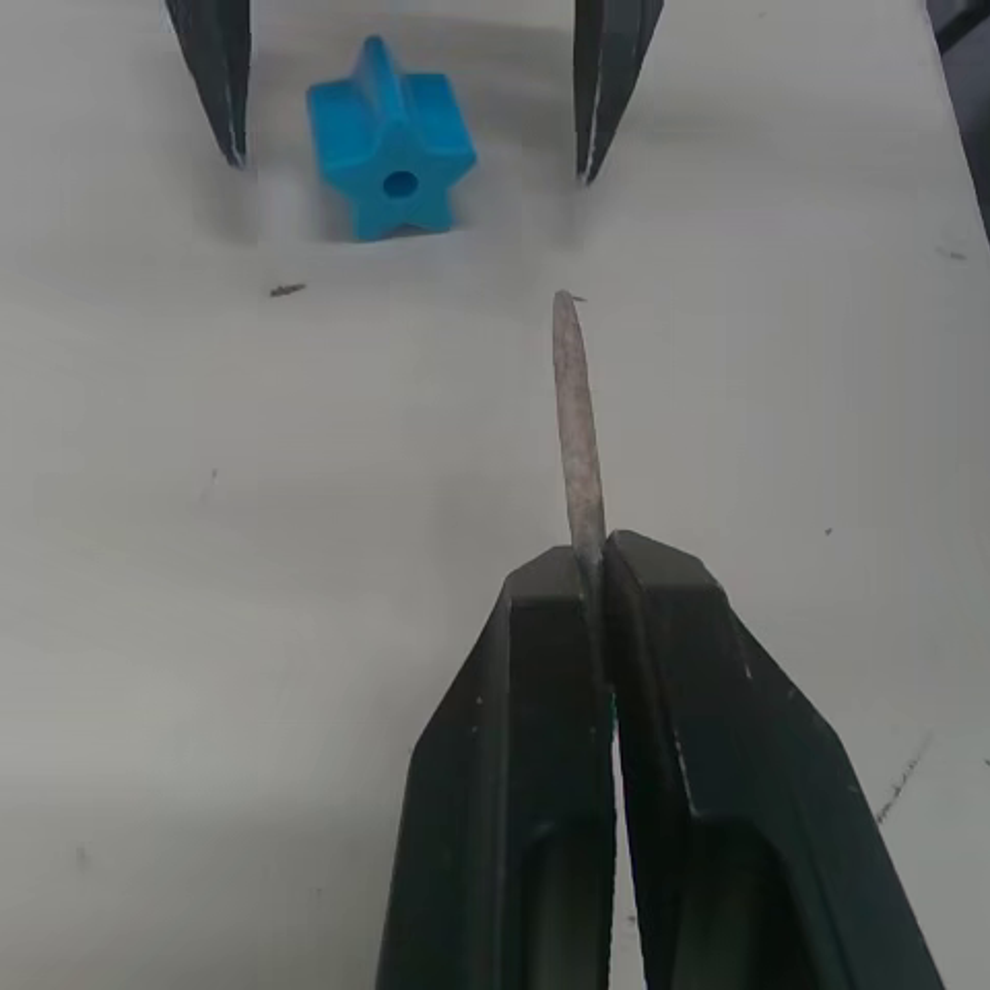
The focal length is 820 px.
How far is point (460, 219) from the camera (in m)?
0.184
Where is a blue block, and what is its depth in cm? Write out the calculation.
Position in the image: (390, 135)
Edges: (359, 59), (422, 227)
Span in the image = sqrt((422 - 359)**2 + (227 - 59)**2) = 179 px
Real span ~ 3.6 cm
Depth = focal length * real span / span in the image = 820 * 3.6 / 179 = 16.5 cm
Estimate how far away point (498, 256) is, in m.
0.180
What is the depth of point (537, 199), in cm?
18.8
